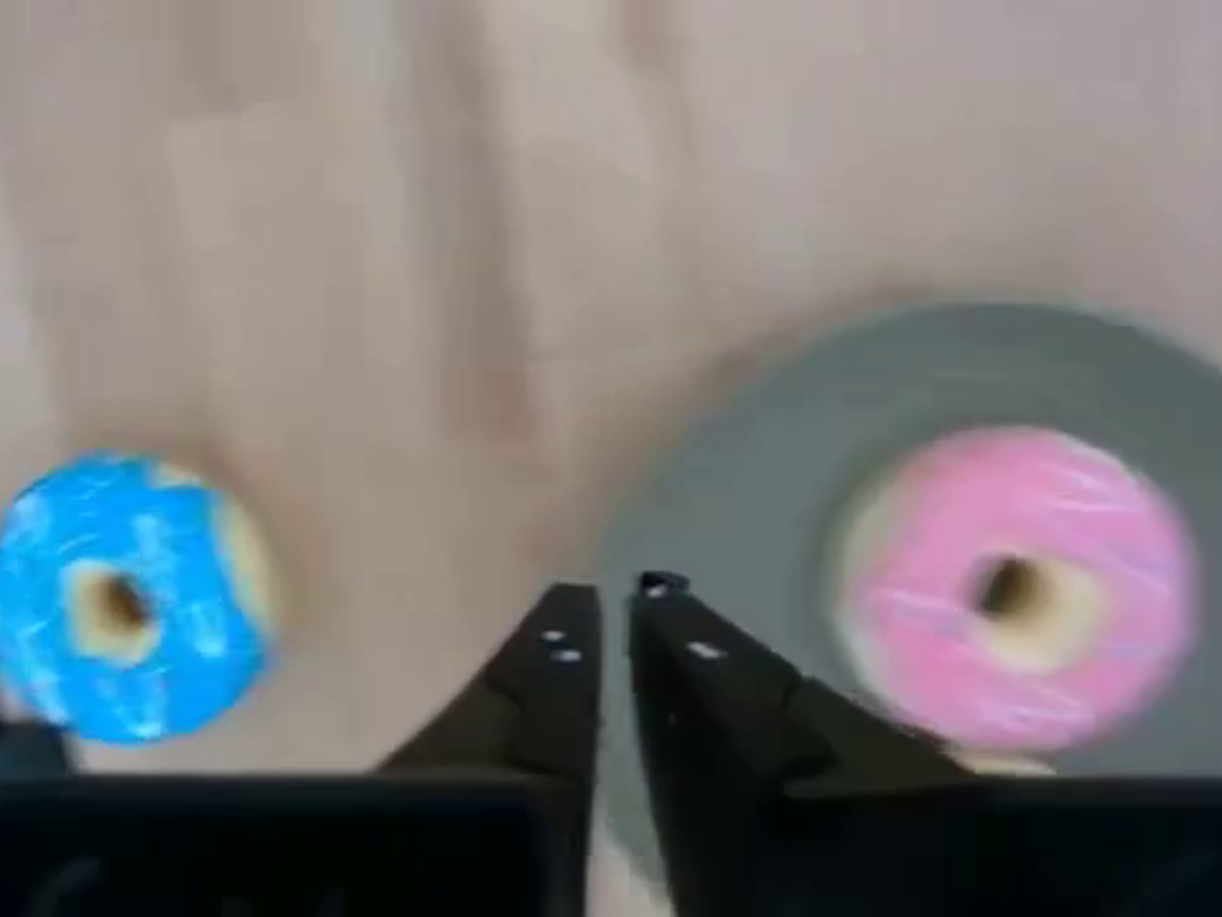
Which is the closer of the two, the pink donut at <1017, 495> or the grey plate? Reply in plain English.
The pink donut is nearer the lens.
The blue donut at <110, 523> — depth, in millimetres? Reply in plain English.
Depth: 215 mm.
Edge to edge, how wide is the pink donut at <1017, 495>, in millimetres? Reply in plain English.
Roughly 80 mm.
